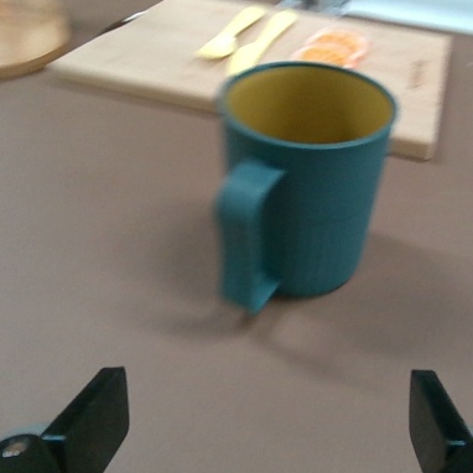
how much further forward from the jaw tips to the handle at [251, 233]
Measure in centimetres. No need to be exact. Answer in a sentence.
To be level with the handle at [251, 233], the gripper must still advance 4 centimetres.
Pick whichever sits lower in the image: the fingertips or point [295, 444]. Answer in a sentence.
Point [295, 444] is lower in the image.
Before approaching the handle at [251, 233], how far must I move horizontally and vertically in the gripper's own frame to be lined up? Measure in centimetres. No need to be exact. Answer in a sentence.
The sideways and vertical offset from the gripper's axis to the handle at [251, 233] is 1 centimetre left and 5 centimetres up.
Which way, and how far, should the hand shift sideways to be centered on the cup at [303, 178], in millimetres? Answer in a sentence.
Centering the tool tip on the cup at [303, 178] calls for a sideways translation of 12 millimetres right.
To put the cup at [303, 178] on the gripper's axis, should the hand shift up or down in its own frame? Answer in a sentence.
In the end effector's frame, the vertical direction toward the cup at [303, 178] is up.
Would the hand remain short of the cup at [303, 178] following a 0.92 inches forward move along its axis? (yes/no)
Yes.
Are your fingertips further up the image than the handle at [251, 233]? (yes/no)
No.
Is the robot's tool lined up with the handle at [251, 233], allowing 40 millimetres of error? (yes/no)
No.
